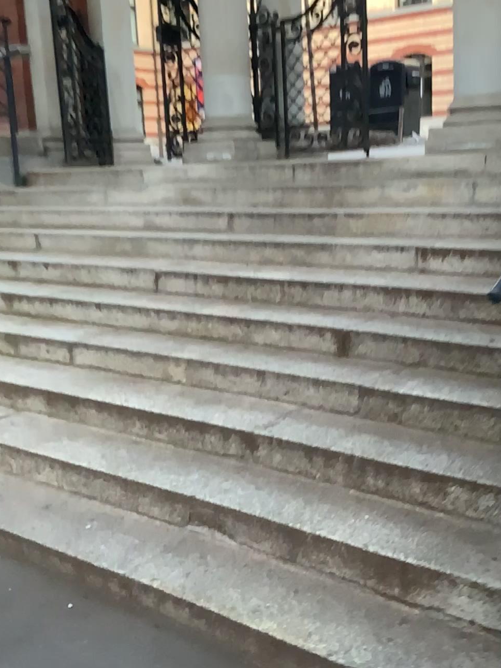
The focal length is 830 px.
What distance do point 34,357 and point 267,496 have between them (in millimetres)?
1971

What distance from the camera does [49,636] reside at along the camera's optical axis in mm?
2528

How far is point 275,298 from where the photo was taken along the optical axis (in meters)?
4.09

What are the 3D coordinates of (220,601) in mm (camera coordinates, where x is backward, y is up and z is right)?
(-2513, -805, -88)

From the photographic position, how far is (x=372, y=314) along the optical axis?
3685 mm

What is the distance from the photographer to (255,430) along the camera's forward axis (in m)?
3.22

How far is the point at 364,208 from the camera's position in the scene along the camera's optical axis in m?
4.70

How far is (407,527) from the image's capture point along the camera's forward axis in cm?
258

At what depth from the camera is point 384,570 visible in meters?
2.51

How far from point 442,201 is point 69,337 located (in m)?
2.15

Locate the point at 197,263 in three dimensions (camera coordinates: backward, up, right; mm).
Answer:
(-4673, 396, -296)

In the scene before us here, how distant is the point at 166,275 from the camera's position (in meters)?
4.72

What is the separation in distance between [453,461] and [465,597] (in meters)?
0.53

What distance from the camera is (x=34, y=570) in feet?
9.56

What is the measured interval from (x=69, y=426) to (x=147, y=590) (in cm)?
121

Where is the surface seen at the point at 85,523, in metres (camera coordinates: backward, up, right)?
(-3.09, -0.70, -0.61)

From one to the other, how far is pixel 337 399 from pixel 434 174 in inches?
84.9
